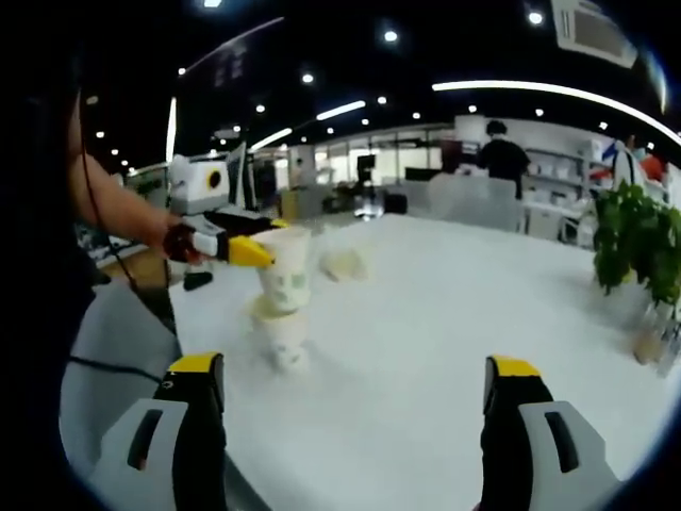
**Question:** What's the depth of the tabletop located at [447, 319] in this frame?
A: 6 inches
B: 14 inches
**Answer:** B: 14 inches

**Question:** What's the depth of the spot at pixel [196, 372] in this frame?
A: 2 inches
B: 3 inches
**Answer:** B: 3 inches

**Question:** What's the depth of the spot at pixel [491, 290] in this frame?
A: 5 inches
B: 9 inches
C: 32 inches
D: 17 inches
**Answer:** D: 17 inches

**Question:** What's the depth of the spot at pixel [352, 183] in this frame?
A: 215 inches
B: 145 inches
**Answer:** A: 215 inches

